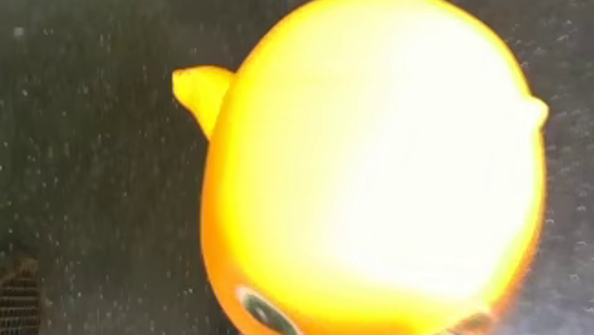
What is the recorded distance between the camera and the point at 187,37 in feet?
0.77

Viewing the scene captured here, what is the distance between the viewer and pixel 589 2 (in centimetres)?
22.9

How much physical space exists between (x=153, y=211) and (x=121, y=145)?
2.9 centimetres

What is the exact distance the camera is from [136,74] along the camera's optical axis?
232 mm

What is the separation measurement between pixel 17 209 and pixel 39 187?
1.1cm

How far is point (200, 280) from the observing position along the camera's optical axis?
0.22 metres

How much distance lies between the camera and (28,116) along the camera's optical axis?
0.23 meters

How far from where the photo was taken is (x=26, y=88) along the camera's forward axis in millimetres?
233

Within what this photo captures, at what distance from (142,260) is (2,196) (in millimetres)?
60

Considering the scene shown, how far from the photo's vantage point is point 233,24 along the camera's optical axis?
0.23 m

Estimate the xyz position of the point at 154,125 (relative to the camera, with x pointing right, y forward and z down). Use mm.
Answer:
(-55, 228, -17)

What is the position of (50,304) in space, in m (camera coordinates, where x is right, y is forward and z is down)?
(-0.090, 0.219, 0.050)

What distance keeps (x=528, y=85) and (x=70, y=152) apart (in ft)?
0.58

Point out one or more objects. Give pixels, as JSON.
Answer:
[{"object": "yellow toy", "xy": [378, 189]}]

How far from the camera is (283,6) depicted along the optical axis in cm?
23.5
